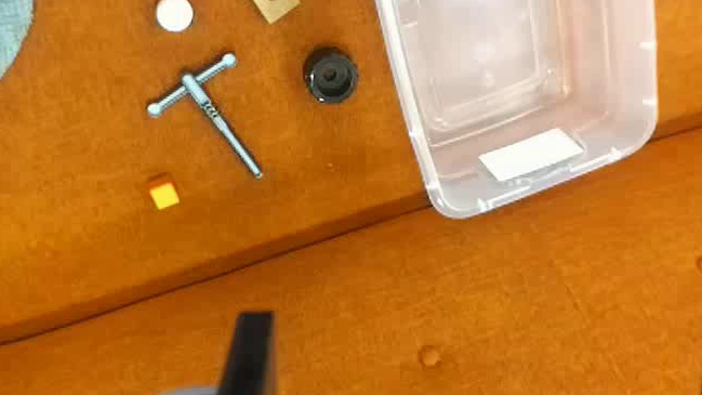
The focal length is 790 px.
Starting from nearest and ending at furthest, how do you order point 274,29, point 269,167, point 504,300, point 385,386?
1. point 385,386
2. point 504,300
3. point 274,29
4. point 269,167

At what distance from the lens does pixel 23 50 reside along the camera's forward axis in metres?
0.817

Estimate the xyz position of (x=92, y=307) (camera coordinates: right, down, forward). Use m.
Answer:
(-0.314, 0.135, 0.957)

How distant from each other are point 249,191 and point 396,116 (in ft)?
0.639

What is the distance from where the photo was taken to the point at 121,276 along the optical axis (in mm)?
948

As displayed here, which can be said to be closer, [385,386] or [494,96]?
[385,386]

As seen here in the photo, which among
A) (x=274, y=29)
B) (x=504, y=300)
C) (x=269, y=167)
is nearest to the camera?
(x=504, y=300)

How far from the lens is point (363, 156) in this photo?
3.138ft

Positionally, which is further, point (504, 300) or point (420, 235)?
point (420, 235)

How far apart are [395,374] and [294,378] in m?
0.098

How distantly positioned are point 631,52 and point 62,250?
0.664m

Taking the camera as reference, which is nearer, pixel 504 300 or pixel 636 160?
pixel 504 300

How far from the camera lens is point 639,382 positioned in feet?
2.187

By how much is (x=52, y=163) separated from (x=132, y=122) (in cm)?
9.9

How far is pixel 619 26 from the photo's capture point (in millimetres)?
836

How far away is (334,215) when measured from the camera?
3.212ft

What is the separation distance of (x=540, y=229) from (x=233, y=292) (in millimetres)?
353

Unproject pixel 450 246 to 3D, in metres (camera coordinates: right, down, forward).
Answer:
(0.108, 0.053, 0.859)

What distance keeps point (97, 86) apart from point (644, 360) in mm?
608

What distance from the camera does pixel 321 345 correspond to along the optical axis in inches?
30.65

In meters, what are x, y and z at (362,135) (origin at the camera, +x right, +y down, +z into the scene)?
(0.014, -0.072, 0.944)

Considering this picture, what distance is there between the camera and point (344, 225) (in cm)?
98.5

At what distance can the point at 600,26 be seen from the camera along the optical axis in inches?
34.14
